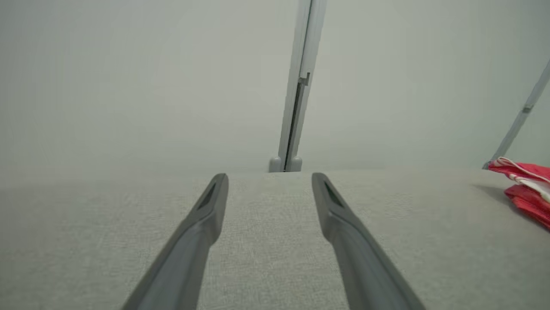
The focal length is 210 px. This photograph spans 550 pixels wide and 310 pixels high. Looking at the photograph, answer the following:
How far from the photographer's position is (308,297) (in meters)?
0.174

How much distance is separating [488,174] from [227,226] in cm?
59.8

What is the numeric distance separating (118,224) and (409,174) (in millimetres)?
493

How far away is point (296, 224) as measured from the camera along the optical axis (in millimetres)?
252

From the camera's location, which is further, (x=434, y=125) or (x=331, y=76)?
(x=434, y=125)

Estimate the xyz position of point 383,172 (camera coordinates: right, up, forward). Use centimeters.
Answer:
(21.7, -1.6, 42.3)

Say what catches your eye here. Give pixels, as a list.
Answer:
- garment (528, 189)

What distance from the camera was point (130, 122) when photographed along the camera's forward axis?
537 millimetres

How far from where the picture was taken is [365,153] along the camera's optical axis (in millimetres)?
787

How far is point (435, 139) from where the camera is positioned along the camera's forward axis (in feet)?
2.751

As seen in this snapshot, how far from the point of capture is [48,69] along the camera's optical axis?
1.432ft

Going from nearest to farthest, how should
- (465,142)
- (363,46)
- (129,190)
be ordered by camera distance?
1. (129,190)
2. (363,46)
3. (465,142)

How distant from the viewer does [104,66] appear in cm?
46.4

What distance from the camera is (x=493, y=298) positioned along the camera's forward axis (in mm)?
187

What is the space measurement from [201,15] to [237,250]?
1.692 feet

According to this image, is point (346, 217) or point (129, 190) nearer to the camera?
point (346, 217)

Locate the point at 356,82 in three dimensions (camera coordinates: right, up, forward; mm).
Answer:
(248, 250, 642)

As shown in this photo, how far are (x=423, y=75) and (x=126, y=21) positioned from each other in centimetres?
85.2
